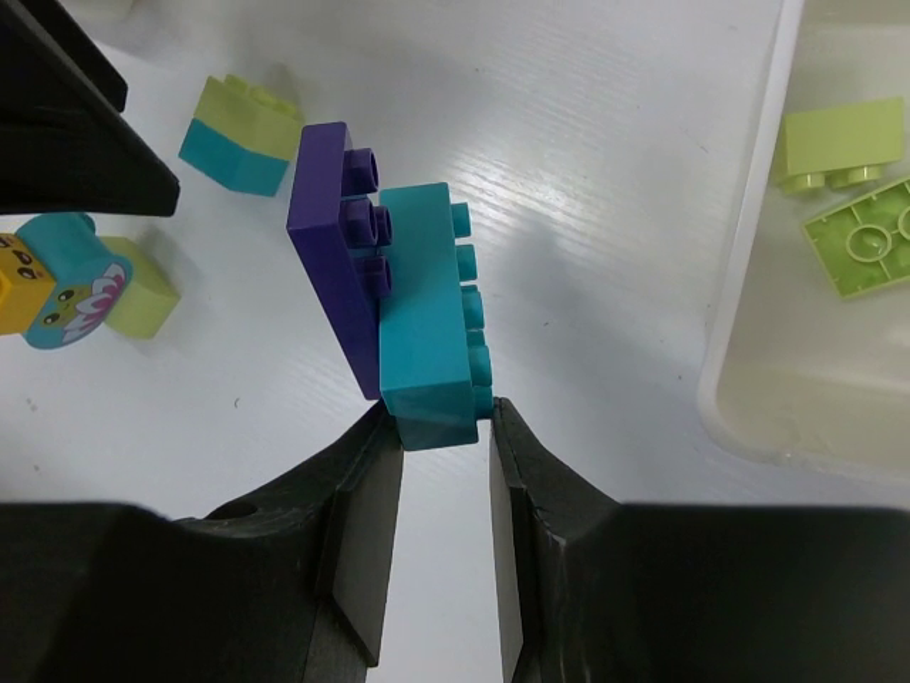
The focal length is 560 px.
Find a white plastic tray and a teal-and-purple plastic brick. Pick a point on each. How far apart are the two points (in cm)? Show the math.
White plastic tray: pixel (804, 384), depth ≈ 21.1 cm
Teal-and-purple plastic brick: pixel (434, 355), depth ≈ 12.0 cm
Offset across the image ≈ 13.6 cm
Depth offset = 21.1 - 12.0 = 9.1 cm
Total distance = √(offset across the image² + depth offset²) = √(13.6² + 9.1²) = 16.4 cm
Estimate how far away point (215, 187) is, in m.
0.278
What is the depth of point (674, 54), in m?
0.212
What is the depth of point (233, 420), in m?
0.295
